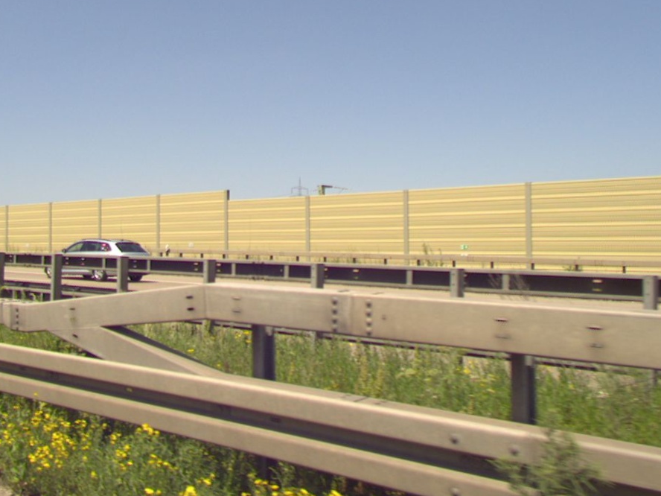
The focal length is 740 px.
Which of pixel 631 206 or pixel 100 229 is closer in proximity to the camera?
pixel 631 206

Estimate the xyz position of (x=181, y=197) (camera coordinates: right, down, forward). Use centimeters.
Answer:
(-789, -258, 3834)

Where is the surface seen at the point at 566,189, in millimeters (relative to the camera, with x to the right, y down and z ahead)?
(8221, -2036, 27314)

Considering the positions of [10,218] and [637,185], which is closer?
[637,185]

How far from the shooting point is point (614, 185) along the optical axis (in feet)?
86.6

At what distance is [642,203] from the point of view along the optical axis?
85.0 ft

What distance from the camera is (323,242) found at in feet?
109

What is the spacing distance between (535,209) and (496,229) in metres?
1.62

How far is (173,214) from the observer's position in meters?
38.6

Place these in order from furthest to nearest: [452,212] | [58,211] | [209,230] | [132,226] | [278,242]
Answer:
[58,211] > [132,226] > [209,230] > [278,242] > [452,212]

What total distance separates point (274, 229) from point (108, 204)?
12.3m

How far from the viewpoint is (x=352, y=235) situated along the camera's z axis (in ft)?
106

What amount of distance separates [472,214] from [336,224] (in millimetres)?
6286

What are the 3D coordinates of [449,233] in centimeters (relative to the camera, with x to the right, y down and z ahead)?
(454, -58, 2982)

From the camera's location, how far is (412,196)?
3070 centimetres

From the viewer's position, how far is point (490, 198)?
28.8 meters

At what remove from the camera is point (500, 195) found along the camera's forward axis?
28650mm

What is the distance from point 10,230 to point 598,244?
36750mm

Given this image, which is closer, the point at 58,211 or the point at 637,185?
the point at 637,185

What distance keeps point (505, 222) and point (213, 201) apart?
590 inches

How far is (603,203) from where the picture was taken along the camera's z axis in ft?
87.4

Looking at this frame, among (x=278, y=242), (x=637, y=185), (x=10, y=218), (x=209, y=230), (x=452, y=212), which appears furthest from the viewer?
(x=10, y=218)

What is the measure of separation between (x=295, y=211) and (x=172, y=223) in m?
8.13
